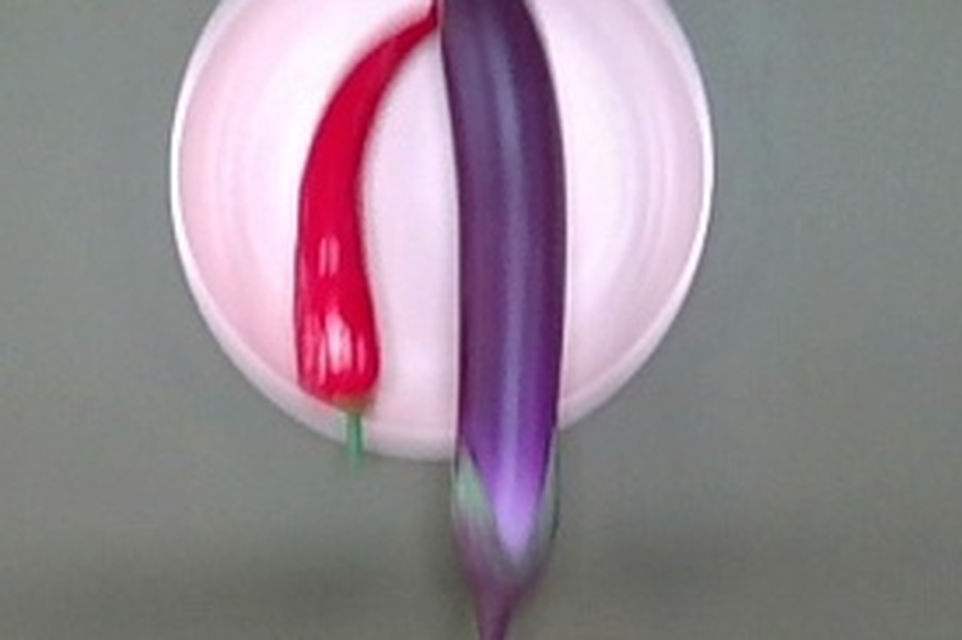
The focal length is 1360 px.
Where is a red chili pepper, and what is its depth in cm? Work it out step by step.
Position in the image: (334, 316)
Opposite edges: (320, 398), (379, 39)
Size in the image = √((379 − 320)² + (398 − 39)²) = 364 px
Actual size ≈ 13.3 cm
Depth = focal length × actual size ÷ size in the image = 1360 × 13.3 ÷ 364 = 49.7 cm
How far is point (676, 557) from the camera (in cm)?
53.2
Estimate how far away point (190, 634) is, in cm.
54.6
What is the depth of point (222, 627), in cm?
54.5
